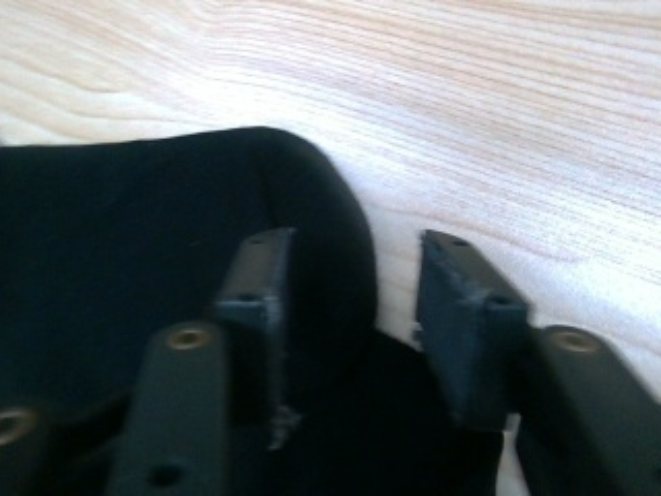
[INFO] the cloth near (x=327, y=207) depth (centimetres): 11.6
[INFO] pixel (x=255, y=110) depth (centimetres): 14.7
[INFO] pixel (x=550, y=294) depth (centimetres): 12.4
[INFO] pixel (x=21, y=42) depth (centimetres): 16.6
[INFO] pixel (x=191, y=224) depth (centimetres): 12.3
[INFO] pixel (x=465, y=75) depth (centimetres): 14.3
